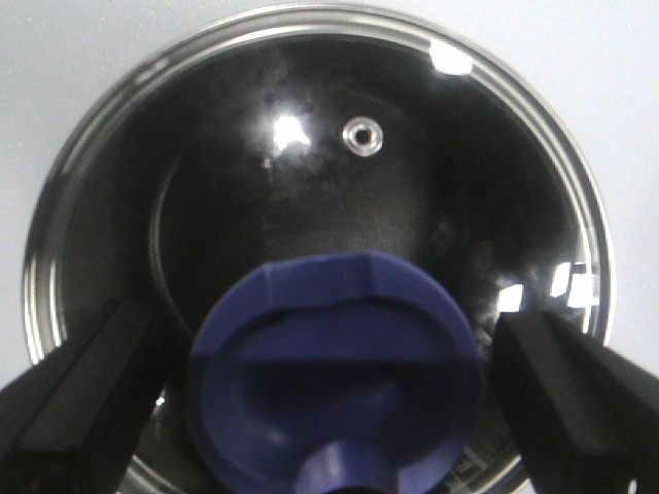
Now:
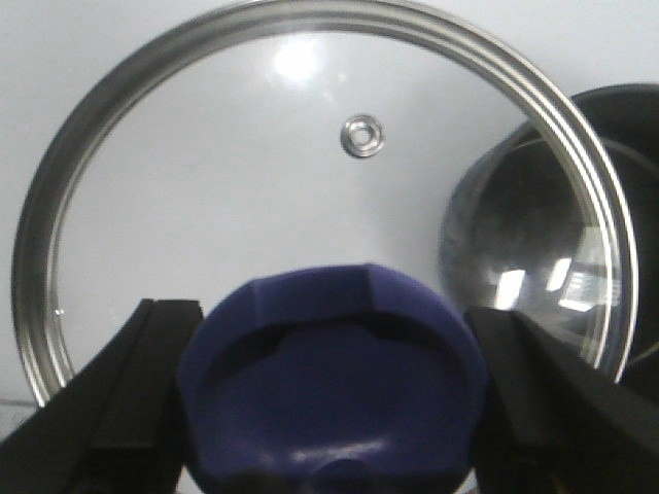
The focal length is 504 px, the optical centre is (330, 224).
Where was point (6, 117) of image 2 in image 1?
out of view
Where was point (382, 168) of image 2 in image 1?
[59, 134]
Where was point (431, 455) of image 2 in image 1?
moved
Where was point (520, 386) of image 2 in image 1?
on the gripper
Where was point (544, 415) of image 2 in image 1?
on the gripper
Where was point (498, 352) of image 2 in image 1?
on the gripper
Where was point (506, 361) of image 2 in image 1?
on the gripper
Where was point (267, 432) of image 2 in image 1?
moved
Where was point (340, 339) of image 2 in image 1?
moved
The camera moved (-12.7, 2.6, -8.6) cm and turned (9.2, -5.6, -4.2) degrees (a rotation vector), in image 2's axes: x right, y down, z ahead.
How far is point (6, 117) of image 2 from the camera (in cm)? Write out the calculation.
In image 1: out of view, so can't triangulate
Estimated depth ≈ 33.3 cm
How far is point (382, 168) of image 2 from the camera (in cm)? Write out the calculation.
In image 1: (59, 134)
Lens distortion: small
With the camera's turn undone = (59, 134) rotated by (-9.2, 5.6, 4.2) degrees = (128, 201)
Parallax in x = 128 - 382 = -254 px
Pixels from centre = 128 - 330 = -202 px
Depth = (focal length * move right - pixels from centre * move ahead) / parallax = (504 * (-12.7) - (-202) * (-8.6)) / (-254) = (-6400.8 - 1737.2) / (-254) = -8138 / (-254) = 32.0 cm
